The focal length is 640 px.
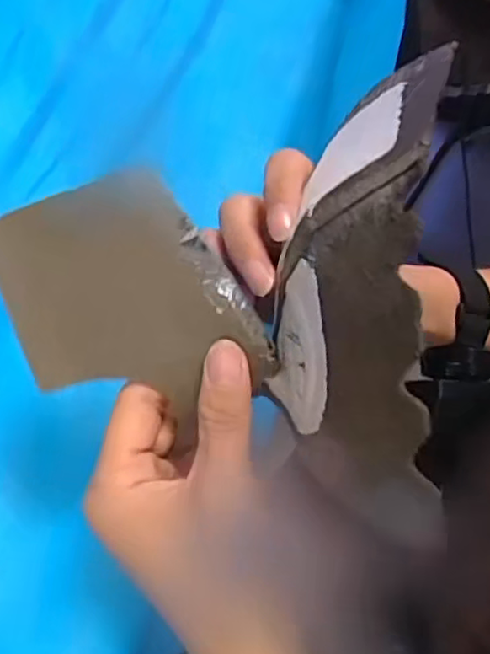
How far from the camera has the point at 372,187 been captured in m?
0.221

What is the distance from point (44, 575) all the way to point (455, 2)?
2.539 ft

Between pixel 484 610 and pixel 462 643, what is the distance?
0.016 metres

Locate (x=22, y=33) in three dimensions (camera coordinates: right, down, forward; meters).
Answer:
(-0.189, -0.248, 0.566)

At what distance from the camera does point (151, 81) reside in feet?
1.768

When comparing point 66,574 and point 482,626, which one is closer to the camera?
point 482,626

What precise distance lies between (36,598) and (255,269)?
18.7 cm

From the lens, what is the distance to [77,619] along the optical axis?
11.74 inches

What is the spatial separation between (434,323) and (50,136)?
325 mm

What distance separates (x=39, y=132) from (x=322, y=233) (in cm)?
35.0

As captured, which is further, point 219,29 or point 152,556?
point 219,29

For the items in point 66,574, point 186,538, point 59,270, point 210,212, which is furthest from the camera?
point 210,212

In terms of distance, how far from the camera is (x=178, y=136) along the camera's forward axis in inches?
19.94

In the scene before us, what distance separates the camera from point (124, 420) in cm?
25.1

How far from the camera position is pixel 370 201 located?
0.220 meters

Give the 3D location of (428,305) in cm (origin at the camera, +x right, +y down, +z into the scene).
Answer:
(10.3, -1.2, 36.0)

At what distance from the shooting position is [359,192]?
225mm

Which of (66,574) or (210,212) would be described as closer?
(66,574)

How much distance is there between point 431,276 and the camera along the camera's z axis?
0.363m

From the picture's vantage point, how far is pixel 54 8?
22.70 inches

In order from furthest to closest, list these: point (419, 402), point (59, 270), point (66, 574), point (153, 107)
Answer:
point (153, 107) → point (66, 574) → point (59, 270) → point (419, 402)

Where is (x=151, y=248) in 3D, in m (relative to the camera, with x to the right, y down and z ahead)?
(-0.038, -0.031, 0.263)

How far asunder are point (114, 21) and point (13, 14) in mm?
89
